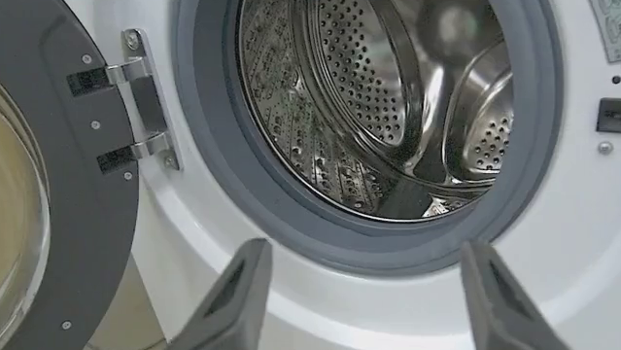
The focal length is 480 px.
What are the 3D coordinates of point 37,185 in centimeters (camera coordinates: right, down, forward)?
(-22.8, 1.0, 42.1)

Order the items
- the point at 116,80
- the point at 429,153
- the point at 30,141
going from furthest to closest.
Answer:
the point at 429,153
the point at 116,80
the point at 30,141

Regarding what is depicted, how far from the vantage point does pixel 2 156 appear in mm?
397

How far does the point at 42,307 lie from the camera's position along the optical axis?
0.433 meters

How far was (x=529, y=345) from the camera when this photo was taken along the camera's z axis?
0.074m

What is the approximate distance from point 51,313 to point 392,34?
0.571 meters

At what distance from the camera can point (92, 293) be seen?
46.6 cm

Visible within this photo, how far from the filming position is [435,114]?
751mm

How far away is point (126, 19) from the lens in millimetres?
474

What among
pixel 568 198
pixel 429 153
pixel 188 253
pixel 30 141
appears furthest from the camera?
pixel 429 153

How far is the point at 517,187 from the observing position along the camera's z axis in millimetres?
335

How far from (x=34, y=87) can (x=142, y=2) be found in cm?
11.9

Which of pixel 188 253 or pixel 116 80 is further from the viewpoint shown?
pixel 188 253

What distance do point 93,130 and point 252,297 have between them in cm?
40.8

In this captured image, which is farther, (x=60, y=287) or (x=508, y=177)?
(x=60, y=287)

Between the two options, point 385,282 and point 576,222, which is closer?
point 576,222

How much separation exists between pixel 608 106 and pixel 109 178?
0.417 m

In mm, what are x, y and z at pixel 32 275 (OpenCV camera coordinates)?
(-238, 87, 424)

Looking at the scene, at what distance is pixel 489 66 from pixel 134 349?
784 millimetres

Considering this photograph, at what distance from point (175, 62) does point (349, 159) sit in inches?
15.41

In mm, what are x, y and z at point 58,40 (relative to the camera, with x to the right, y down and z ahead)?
(-204, -109, 421)

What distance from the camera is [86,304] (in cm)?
46.2

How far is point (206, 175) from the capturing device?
51.0 centimetres
